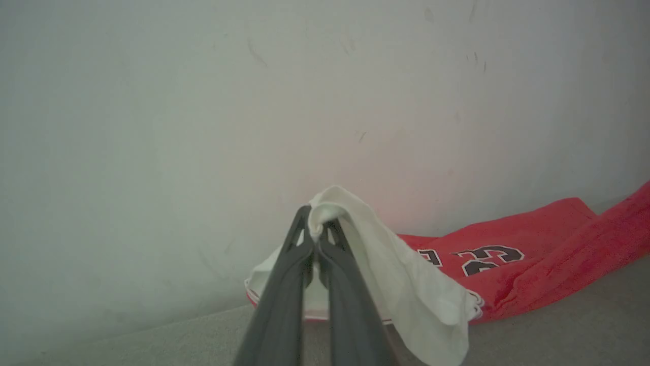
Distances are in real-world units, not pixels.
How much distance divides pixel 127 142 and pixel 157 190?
0.201 ft

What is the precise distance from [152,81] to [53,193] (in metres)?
0.176

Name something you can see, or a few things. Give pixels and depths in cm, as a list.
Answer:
- pale wall (202, 102): 26.2 cm

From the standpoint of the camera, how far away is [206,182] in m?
0.302

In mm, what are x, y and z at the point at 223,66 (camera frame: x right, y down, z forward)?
(-105, -132, 252)

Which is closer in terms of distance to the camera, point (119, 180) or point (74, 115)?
point (74, 115)

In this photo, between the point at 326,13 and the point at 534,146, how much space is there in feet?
1.307

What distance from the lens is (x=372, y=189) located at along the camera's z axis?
365 millimetres

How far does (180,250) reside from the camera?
0.336 meters

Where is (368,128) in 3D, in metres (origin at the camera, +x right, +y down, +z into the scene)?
(0.056, -0.086, 0.320)

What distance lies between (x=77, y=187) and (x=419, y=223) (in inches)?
18.41

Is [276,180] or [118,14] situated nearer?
[118,14]

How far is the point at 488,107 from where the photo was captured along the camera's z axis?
349mm

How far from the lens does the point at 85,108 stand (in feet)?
0.778

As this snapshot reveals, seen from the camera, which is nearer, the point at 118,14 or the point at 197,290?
the point at 118,14

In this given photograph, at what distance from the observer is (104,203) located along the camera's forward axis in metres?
0.283

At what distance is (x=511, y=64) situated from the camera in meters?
0.329

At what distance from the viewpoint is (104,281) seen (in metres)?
0.329
